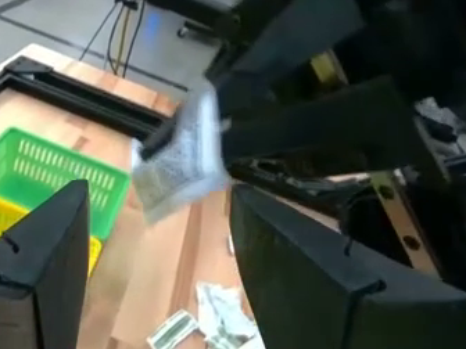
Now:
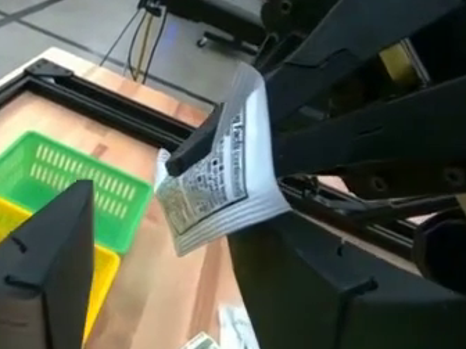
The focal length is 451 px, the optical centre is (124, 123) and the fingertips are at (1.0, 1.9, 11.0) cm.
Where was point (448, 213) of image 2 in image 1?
[365, 190]
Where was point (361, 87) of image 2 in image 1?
[295, 87]
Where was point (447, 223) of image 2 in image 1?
[363, 198]
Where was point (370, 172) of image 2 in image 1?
[303, 156]
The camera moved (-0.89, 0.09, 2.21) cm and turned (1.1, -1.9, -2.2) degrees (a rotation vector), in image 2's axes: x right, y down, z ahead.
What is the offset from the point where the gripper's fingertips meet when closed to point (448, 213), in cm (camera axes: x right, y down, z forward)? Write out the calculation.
Match in image 1: (365, 190)
Lens distortion: small
With the camera's turn undone = (365, 190) rotated by (-1.1, 1.9, 2.2) degrees = (382, 210)
Parallax in x = 382 − 448 = -66 px
Pixels from centre = 382 − 124 = 258 px
Depth = (focal length × move right − pixels from centre × move ahead) ÷ parallax = (451 × (-0.89) − 258 × 2.21) ÷ (-66) = (-401.39 − 570.18) ÷ (-66) = -971.57 ÷ (-66) = 14.7 cm
Right of the camera ≈ 10.7 cm
Down from the camera ≈ 3.0 cm
Offset = (right, down, depth) − fingertips = (10.7, 3.0, 14.7) − (1.0, 1.9, 11.0) = (9.7, 1.1, 3.7) cm
Is that point where the fingertips would close? no
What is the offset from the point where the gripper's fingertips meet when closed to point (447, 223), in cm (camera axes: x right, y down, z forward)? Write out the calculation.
Match in image 1: (363, 198)
Lens distortion: small
With the camera's turn undone = (363, 198) rotated by (-1.1, 1.9, 2.2) degrees = (380, 218)
Parallax in x = 380 − 447 = -67 px
Pixels from centre = 380 − 124 = 256 px
Depth = (focal length × move right − pixels from centre × move ahead) ÷ parallax = (451 × (-0.89) − 256 × 2.21) ÷ (-67) = (-401.39 − 565.76) ÷ (-67) = -967.15 ÷ (-67) = 14.4 cm
Right of the camera = (x − centre x) × depth ÷ focal length = (447 − 124) × 14.4 ÷ 451 = 10.3 cm
Down from the camera = (y − centre y) × depth ÷ focal length = (223 − 123) × 14.4 ÷ 451 = 3.2 cm
Offset = (right, down, depth) − fingertips = (10.3, 3.2, 14.4) − (1.0, 1.9, 11.0) = (9.3, 1.3, 3.4) cm
Is that point where the fingertips would close? no
